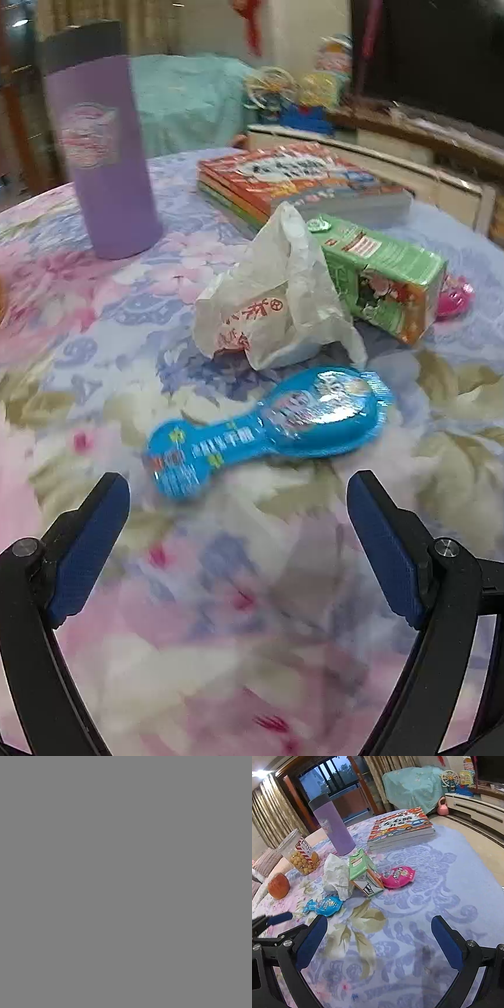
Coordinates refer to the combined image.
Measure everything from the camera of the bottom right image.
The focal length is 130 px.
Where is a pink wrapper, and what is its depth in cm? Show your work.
Pixel: (398, 876)
Edge pixels: (382, 883), (415, 870)
Size in pixels = √((415 - 382)² + (883 - 870)²) = 35 px
Real size ≈ 5.5 cm
Depth = focal length · real size / size in pixels = 130 · 5.5 / 35 = 20.4 cm
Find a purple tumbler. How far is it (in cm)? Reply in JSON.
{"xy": [333, 829], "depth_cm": 32.3}
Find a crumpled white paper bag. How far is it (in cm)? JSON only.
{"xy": [338, 875], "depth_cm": 21.4}
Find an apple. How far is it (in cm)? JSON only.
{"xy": [278, 886], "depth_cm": 33.9}
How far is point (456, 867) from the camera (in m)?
0.172
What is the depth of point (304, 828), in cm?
216.7
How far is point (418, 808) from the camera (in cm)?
35.5
